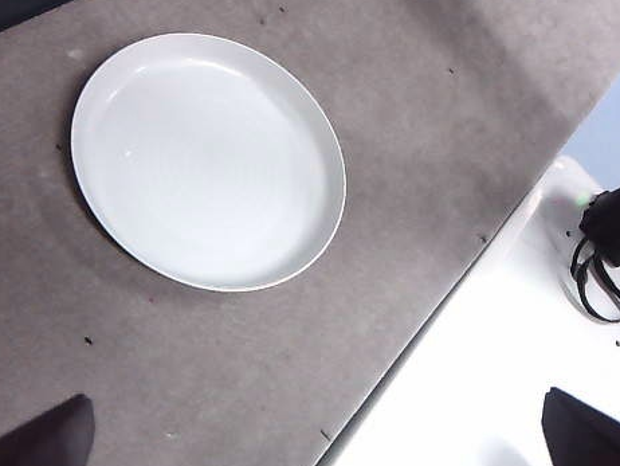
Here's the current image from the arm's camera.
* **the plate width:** 188 millimetres
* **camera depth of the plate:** 420 millimetres
